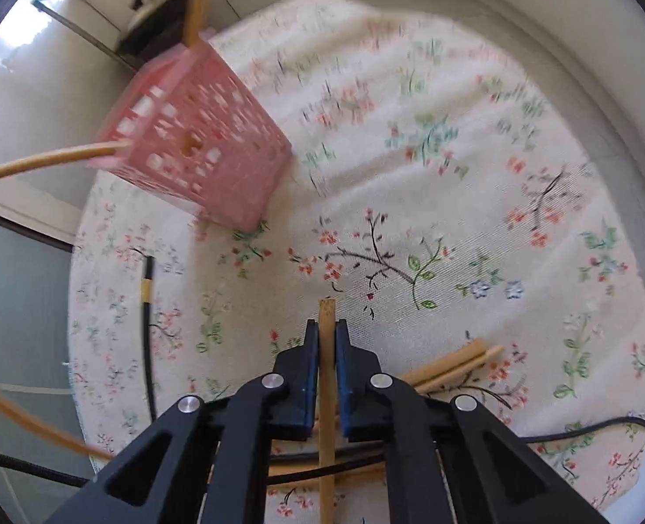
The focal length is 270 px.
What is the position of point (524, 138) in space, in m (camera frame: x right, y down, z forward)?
(0.123, -0.076, 0.117)

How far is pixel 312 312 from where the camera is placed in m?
0.140

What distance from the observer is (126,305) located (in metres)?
0.205

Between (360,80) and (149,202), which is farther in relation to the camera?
(149,202)

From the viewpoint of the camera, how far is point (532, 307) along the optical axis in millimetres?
101

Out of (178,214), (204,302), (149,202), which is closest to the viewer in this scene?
(204,302)

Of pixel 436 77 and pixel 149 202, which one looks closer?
pixel 436 77

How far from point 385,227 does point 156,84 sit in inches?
6.55

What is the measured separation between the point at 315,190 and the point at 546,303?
143 millimetres

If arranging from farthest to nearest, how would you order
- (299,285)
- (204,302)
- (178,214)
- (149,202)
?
(149,202), (178,214), (204,302), (299,285)

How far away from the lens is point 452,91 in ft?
0.463

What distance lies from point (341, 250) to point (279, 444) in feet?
0.384

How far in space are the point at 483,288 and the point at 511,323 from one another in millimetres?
23

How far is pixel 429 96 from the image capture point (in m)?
0.147

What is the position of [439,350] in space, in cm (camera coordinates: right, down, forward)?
(5.5, 4.2, 11.4)

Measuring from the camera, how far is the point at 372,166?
0.487ft

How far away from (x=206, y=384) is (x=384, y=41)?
308mm

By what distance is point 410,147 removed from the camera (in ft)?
0.469

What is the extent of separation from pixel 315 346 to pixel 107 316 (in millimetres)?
258

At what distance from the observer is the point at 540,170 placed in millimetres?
111

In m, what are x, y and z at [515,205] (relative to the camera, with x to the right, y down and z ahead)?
(0.102, -0.030, 0.114)

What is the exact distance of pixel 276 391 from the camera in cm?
7.1
